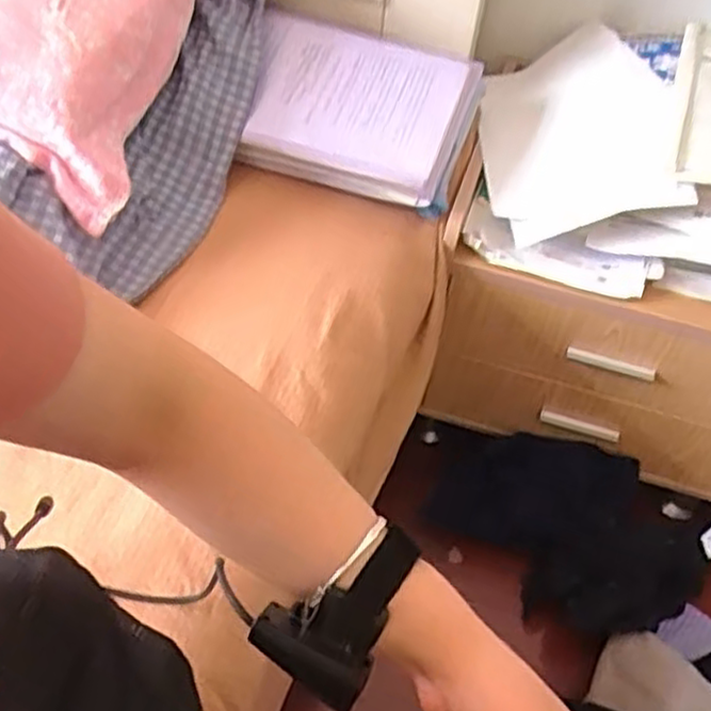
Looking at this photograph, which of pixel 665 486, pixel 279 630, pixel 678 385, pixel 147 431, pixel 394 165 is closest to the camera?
pixel 147 431

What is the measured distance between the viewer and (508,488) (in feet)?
4.165

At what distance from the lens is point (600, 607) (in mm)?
1067

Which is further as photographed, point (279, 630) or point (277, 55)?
point (277, 55)

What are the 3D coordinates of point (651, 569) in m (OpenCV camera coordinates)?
(0.431, 0.311, 1.123)

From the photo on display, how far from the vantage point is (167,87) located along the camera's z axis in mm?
894

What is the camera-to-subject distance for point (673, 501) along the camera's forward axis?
1.245 metres

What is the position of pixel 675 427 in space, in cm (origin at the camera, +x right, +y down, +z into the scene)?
(44.2, 10.0, 106.7)

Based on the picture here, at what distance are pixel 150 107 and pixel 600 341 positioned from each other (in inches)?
24.31

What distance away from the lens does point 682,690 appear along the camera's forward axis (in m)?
0.950

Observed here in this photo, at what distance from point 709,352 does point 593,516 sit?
366 millimetres

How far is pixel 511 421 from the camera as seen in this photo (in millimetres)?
1186

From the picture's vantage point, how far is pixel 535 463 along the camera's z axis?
1.255 m

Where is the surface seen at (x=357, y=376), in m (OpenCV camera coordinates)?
(0.002, 0.023, 0.838)

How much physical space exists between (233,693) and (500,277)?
1.916 feet

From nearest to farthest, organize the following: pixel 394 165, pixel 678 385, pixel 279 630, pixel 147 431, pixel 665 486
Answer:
pixel 147 431 < pixel 279 630 < pixel 394 165 < pixel 678 385 < pixel 665 486

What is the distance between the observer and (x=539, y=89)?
3.660 ft

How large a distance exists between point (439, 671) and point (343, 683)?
0.064 meters

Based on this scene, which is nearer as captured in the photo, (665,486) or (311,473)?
(311,473)

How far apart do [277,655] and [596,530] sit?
2.834 feet

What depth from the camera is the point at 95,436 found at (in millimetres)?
372

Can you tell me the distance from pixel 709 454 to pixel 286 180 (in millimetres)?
693

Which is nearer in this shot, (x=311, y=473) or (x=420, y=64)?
(x=311, y=473)
